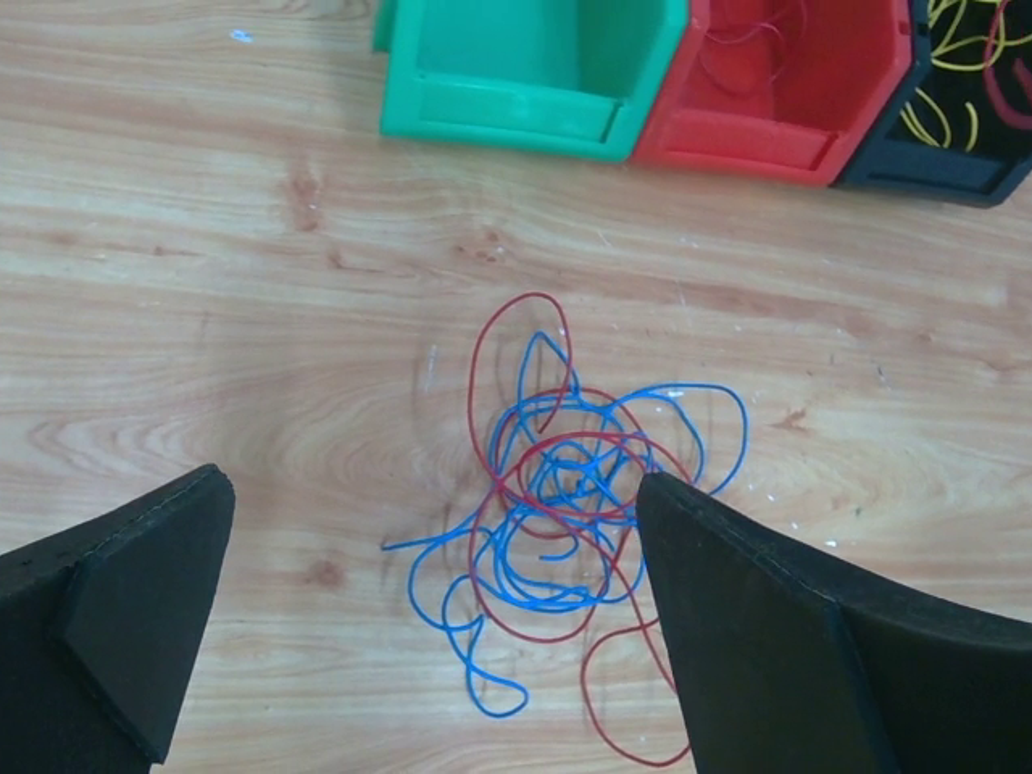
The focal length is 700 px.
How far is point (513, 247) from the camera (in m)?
0.345
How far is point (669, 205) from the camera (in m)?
0.371
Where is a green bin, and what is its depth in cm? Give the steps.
Pixel: (520, 104)
Edges: (387, 81), (660, 81)
Apparent size = 660 - 387 = 273 px
Actual size: about 12.0 cm
Depth = focal length * actual size / apparent size = 700 * 12.0 / 273 = 30.8 cm
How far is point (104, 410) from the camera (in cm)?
28.9
